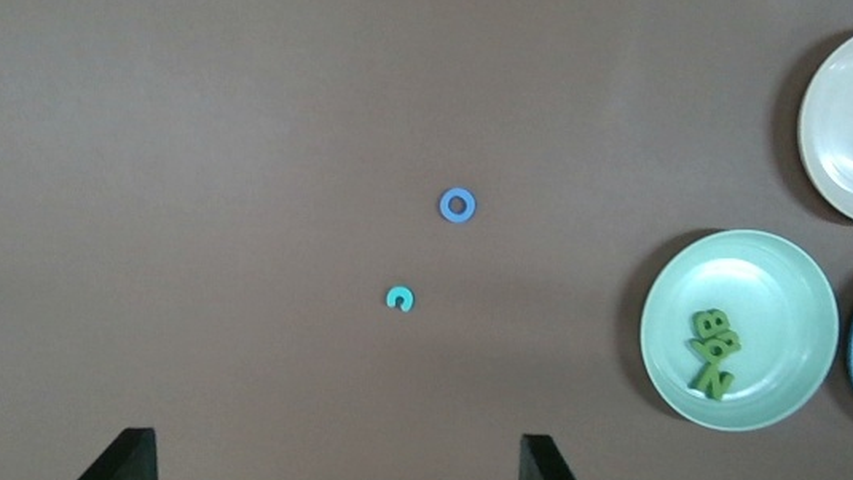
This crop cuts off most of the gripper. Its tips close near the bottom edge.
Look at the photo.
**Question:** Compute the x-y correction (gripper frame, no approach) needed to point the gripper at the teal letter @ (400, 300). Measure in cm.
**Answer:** The gripper should go 3.2 cm to the right and 4.4 cm down.

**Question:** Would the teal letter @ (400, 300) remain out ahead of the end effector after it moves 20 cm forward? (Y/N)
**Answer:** Y

